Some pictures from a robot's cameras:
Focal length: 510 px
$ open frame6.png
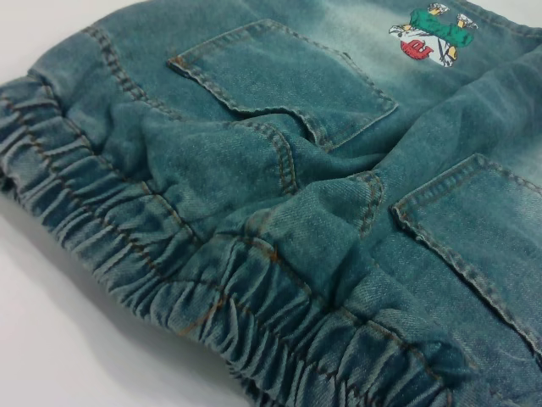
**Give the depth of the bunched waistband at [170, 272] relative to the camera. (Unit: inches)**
8.6 inches

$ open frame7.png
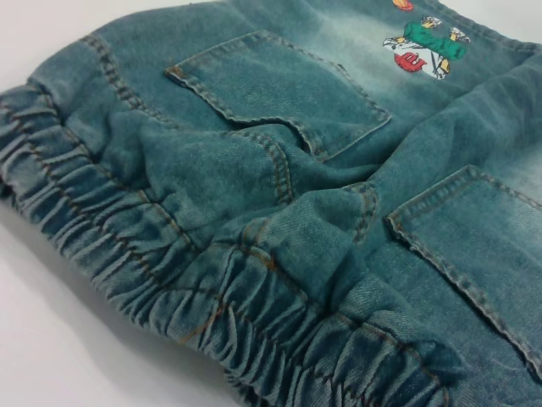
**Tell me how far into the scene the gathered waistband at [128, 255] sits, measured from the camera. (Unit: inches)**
8.5 inches

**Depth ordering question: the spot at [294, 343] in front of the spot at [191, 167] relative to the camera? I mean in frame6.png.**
Yes

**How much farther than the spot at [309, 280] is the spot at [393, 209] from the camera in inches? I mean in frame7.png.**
2.7 inches

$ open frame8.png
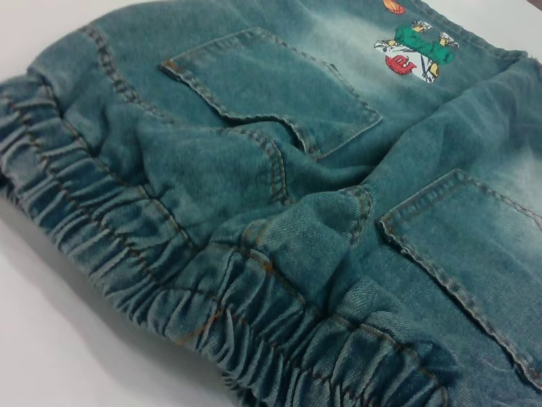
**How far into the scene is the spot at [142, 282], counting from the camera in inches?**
8.7 inches

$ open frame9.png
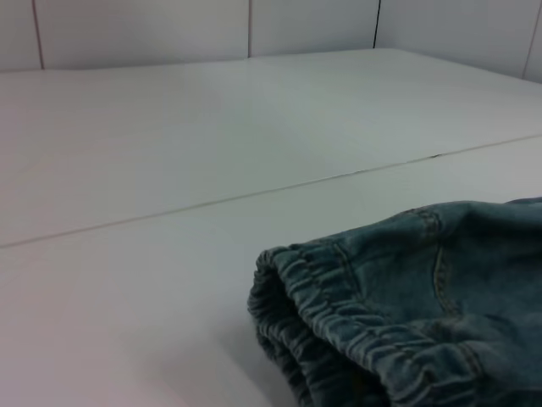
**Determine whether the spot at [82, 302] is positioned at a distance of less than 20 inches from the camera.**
Yes

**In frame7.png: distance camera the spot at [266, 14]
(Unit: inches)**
15.9 inches

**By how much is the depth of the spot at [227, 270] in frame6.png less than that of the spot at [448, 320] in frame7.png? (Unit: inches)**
1.6 inches

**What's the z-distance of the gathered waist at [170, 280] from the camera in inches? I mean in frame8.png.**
8.9 inches

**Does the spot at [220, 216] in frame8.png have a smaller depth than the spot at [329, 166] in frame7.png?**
Yes

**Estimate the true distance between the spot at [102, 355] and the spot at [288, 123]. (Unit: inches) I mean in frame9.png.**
17.4 inches

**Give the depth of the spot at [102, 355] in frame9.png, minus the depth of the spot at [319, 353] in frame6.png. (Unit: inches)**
2.7 inches

